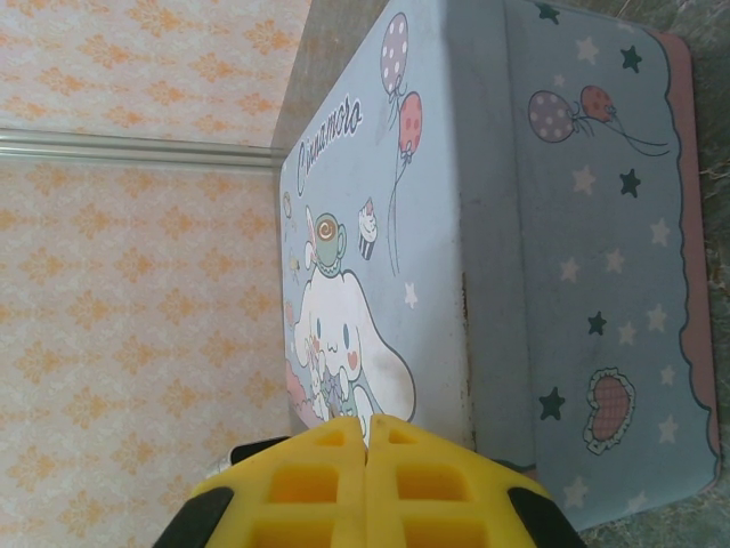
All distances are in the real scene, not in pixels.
range point <481, 430> to point <332, 330>: 8 centimetres
greater camera distance (point <481, 430>, point <165, 117>): Point <165, 117>
sensor-to-point <215, 79> distance: 60 centimetres
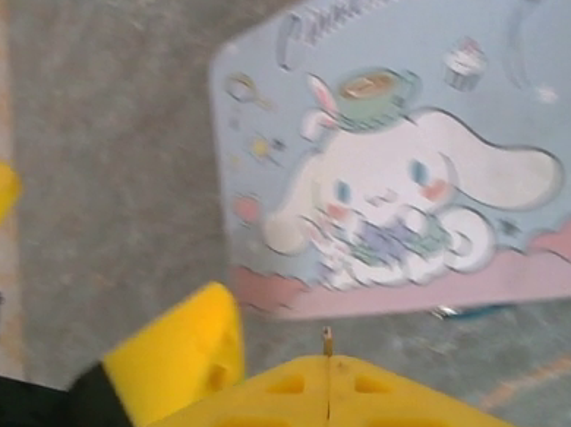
range point <232, 111> to point <463, 195>: 12 centimetres
greater camera distance (point <463, 195>, point <76, 51>): Point <76, 51>
sensor-to-point <516, 187> distance: 17 centimetres
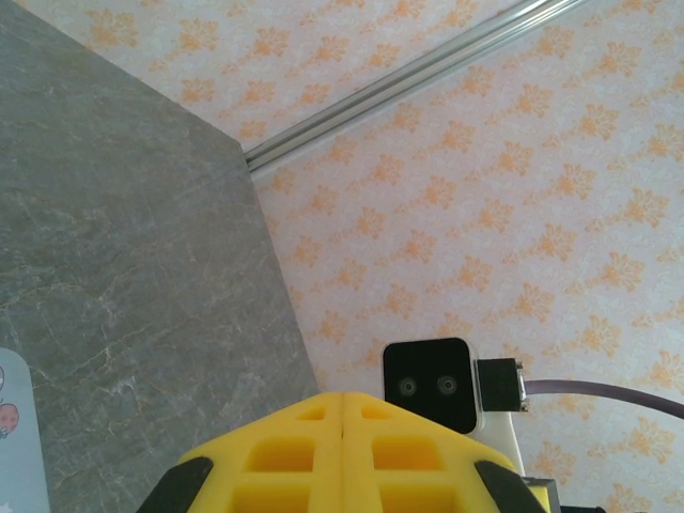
range point <65, 395> to point <46, 62>: 31 centimetres
greater camera distance (point <46, 62>, point <41, 340>): Point <46, 62>
sensor-to-point <65, 395> distance: 29 centimetres
